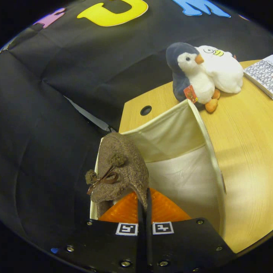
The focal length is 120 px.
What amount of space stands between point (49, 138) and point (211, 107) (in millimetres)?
760

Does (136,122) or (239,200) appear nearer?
(239,200)

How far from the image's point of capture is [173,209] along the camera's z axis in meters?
0.089

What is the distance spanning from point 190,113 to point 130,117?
0.408m

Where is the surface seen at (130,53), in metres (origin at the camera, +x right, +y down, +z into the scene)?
(-0.036, -0.468, 0.479)

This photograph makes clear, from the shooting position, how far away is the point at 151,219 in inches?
3.07

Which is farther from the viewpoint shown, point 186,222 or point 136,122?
point 136,122

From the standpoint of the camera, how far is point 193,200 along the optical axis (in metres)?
0.220

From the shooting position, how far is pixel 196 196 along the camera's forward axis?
0.219m

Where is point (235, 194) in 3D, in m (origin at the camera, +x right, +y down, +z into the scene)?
(0.211, 0.141, 0.173)

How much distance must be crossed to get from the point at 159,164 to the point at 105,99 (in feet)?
1.976

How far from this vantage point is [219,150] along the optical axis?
25.1 centimetres

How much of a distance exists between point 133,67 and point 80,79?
0.314 m

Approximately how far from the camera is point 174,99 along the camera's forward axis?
435 millimetres

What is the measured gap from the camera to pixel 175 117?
185 millimetres

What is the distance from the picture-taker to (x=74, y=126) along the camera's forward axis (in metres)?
0.704

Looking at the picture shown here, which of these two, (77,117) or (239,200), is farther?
(77,117)
